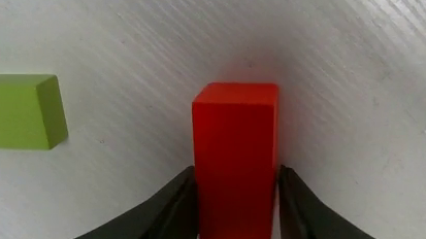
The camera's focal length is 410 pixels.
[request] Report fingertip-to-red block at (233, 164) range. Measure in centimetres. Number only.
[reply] 2.6
